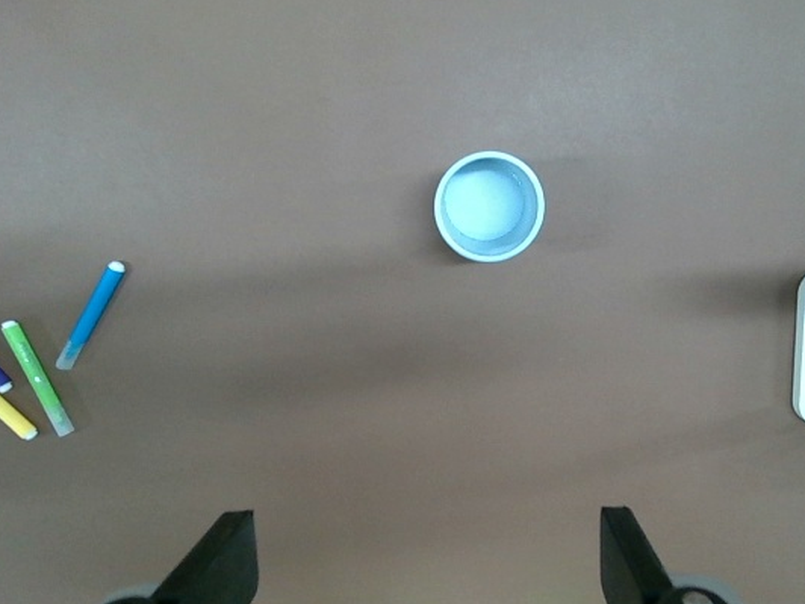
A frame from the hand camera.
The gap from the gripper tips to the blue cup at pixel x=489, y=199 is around 43.0 cm.
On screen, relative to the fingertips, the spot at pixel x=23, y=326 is higher.
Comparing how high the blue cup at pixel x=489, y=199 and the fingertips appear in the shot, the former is higher.
